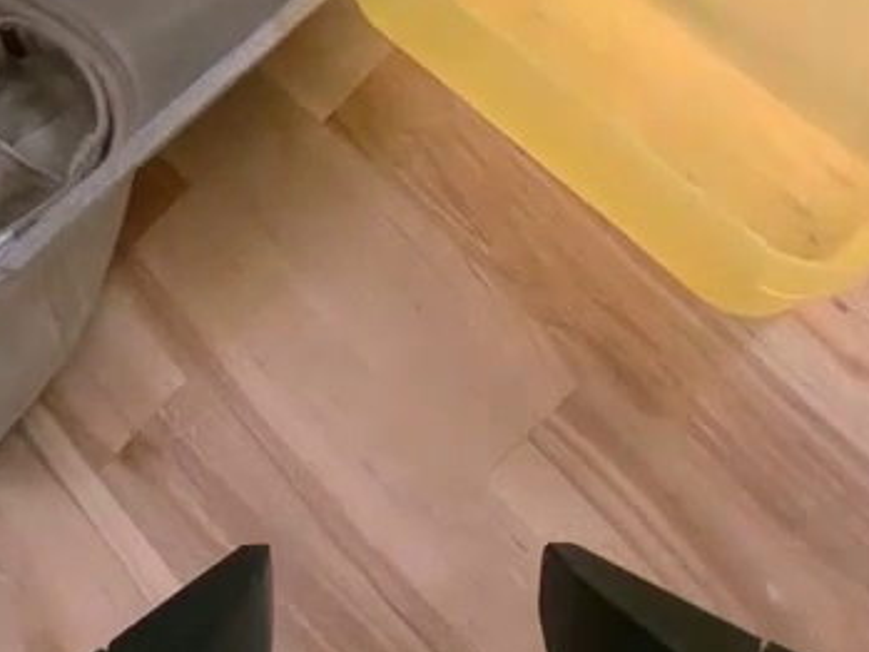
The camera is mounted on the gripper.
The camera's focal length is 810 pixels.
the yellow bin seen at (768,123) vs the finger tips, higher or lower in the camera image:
Higher.
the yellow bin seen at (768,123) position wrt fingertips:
Right 11 cm, then up 6 cm, then forward 15 cm.
